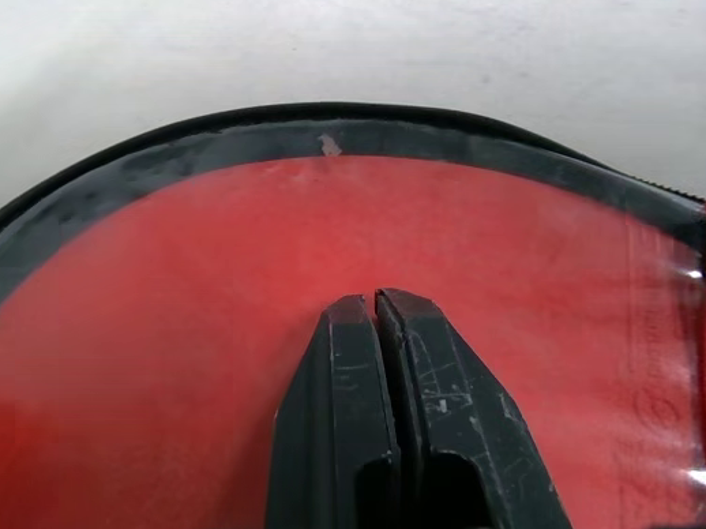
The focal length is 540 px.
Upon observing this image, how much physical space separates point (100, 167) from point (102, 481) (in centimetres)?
7.5

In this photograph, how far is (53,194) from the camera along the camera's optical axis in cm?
12.4

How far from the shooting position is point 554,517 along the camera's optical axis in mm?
56

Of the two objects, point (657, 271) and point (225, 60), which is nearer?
point (657, 271)

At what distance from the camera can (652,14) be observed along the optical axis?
0.593ft

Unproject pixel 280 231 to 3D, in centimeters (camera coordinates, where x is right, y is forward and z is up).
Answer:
(-1.7, 12.1, 0.8)

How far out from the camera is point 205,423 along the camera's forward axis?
97 mm

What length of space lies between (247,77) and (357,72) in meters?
0.036

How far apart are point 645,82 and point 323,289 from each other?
122mm

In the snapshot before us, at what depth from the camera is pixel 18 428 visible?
3.83 inches

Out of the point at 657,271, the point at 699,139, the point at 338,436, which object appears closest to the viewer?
the point at 338,436

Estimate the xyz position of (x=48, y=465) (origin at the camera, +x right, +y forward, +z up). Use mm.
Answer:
(-55, 94, -37)

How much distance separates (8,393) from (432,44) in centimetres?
15.6

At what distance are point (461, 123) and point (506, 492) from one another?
0.331 ft

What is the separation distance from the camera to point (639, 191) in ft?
0.404

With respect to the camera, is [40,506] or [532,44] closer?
[40,506]

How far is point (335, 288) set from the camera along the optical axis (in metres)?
0.111

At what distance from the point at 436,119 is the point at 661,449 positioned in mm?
88

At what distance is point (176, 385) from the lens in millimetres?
101

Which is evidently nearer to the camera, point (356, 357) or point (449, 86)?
point (356, 357)

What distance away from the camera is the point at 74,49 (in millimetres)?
187

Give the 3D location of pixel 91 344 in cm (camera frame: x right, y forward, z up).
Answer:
(-5.3, 10.6, -1.6)

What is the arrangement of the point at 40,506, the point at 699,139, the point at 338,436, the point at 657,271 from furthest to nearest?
the point at 699,139 > the point at 657,271 > the point at 40,506 > the point at 338,436
